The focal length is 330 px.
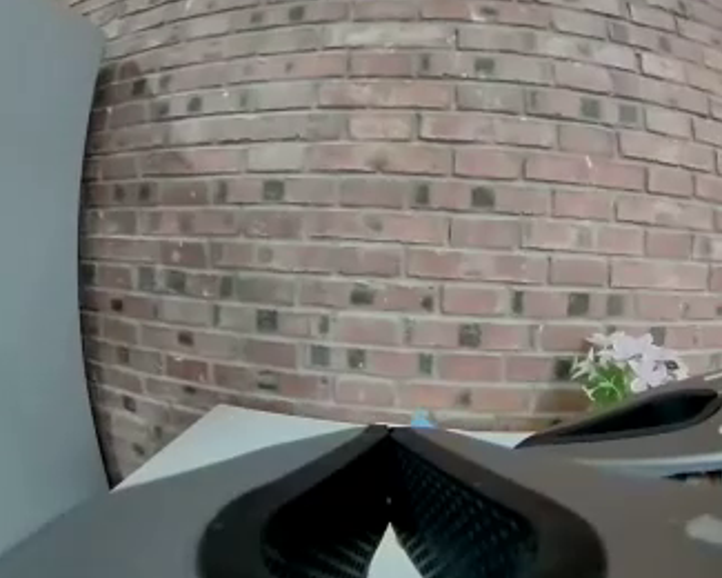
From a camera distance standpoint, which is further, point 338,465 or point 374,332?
point 374,332

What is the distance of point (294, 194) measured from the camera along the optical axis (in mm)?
548

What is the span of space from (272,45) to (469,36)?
1.167ft

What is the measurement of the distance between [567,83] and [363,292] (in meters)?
0.510

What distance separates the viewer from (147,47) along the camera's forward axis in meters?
0.552

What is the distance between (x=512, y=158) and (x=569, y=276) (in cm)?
22.0

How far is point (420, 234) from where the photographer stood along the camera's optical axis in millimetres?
528

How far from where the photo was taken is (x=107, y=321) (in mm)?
639

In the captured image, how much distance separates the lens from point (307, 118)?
528 millimetres

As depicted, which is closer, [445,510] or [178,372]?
[445,510]

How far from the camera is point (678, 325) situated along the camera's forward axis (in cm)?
47.9

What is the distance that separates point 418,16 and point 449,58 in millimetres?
102

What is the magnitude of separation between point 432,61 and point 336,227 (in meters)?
0.330

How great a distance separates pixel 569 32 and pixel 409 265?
0.520 metres

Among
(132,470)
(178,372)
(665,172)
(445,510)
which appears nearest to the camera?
(445,510)

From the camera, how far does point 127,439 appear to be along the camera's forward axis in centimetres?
67.5

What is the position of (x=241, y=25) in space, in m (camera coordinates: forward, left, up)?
(0.521, 0.238, 0.501)

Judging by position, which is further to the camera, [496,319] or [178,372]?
[178,372]

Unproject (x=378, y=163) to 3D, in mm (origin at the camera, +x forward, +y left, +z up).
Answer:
(522, -28, 205)

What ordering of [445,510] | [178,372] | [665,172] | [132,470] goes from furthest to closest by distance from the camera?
[132,470] → [178,372] → [665,172] → [445,510]

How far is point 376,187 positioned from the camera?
52.9 centimetres

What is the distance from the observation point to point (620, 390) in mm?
401

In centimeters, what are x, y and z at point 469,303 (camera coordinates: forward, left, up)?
(53.1, -17.8, -2.5)
